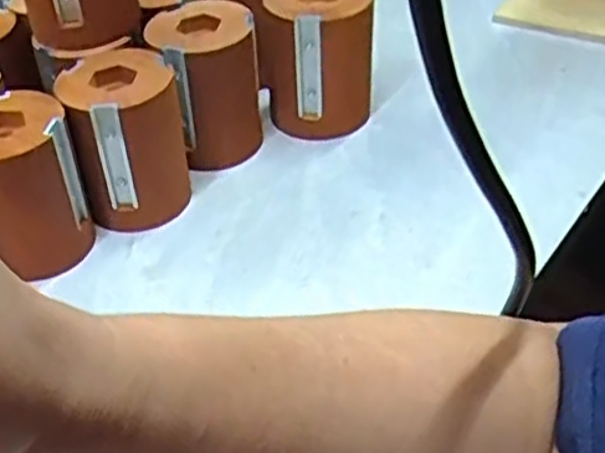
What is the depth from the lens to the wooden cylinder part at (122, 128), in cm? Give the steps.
Opposite edges: (104, 51), (160, 226)
Physical size across the line of sight ~ 12.7 cm
Size in the image = sqrt((160 - 104)**2 + (226 - 51)**2) = 184 px
Focal length ~ 810 px
Distance from the camera = focal length * physical size / size in the image = 810 * 12.7 / 184 = 55.9 cm
